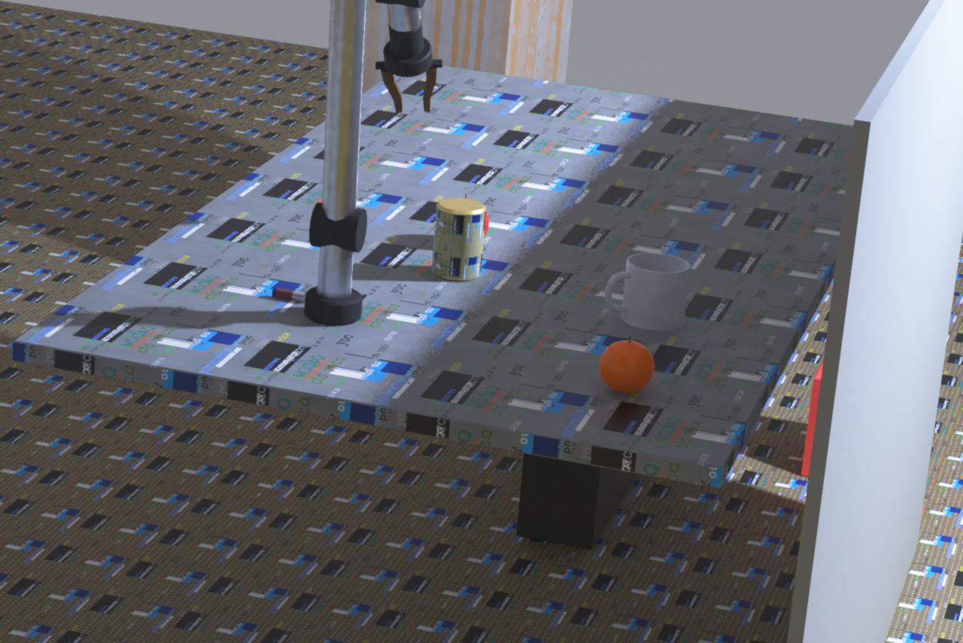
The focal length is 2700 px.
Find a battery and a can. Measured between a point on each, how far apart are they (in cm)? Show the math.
Battery: pixel (288, 294), depth ≈ 386.9 cm
Can: pixel (458, 239), depth ≈ 399.0 cm
Gap in the image plane ≈ 25.6 cm
Depth gap = 399.0 - 386.9 = 12.1 cm
Distance = sqrt(gap in the image plane^2 + depth gap^2) = sqrt(25.6^2 + 12.1^2) = 28.3 cm
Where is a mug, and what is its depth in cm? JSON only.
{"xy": [652, 291], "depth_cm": 386.0}
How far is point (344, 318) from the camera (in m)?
3.787
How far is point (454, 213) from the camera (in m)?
3.978
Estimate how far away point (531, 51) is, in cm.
606.7
